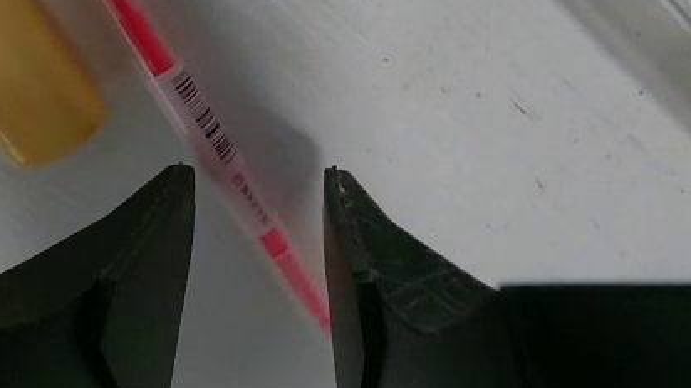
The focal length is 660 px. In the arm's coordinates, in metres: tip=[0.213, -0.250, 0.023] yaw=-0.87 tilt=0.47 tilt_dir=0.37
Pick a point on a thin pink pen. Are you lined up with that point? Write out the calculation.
Thin pink pen: pixel (170, 83)
Going straight down, the gripper lands at: (249, 156)
Offset right in the picture ≈ -0.017 m
Offset up in the picture ≈ 0.020 m
Picture right, in the arm's axes = (cos(yaw), sin(yaw)) = (cos(-0.87), sin(-0.87)) = (0.645, -0.764)
Picture up, in the arm's axes = (-sin(yaw), cos(yaw)) = (0.764, 0.645)
Move = offset right * picture right + offset up * picture up = -0.017 * (0.645, -0.764) + 0.020 * (0.764, 0.645) = (0.004, 0.026) m
New position = tip + move = (0.213, -0.250) + (0.004, 0.026) = (0.217, -0.224) m
Distance to move = sqrt(0.004^2 + 0.026^2) = 0.026 m
Lined up (within 0.02 m)? 0.026 >= 0.02, so no
